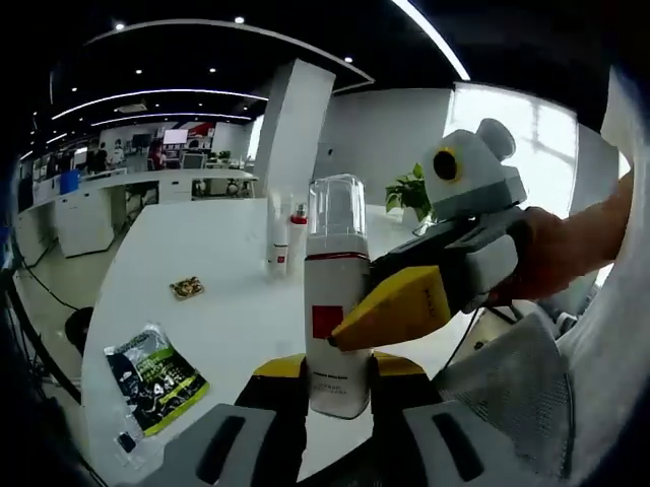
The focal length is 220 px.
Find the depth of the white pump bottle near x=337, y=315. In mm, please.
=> ~91 mm.
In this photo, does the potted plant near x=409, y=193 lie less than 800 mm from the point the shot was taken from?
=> Nope.
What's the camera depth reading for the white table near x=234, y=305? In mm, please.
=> ~335 mm.
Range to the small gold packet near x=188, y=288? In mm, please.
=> ~337 mm.
